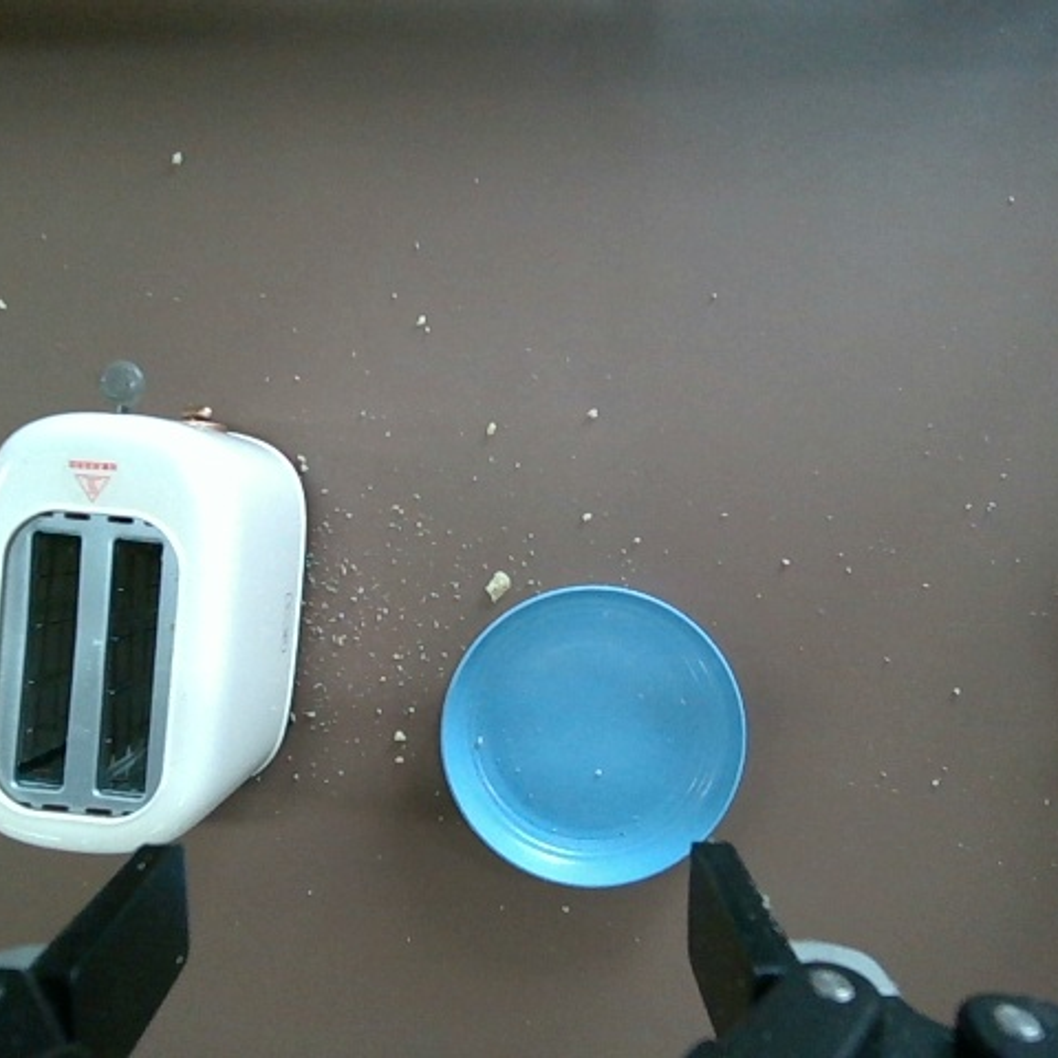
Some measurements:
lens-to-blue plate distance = 569 millimeters.
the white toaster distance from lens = 438 millimeters.
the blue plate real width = 195 millimeters.
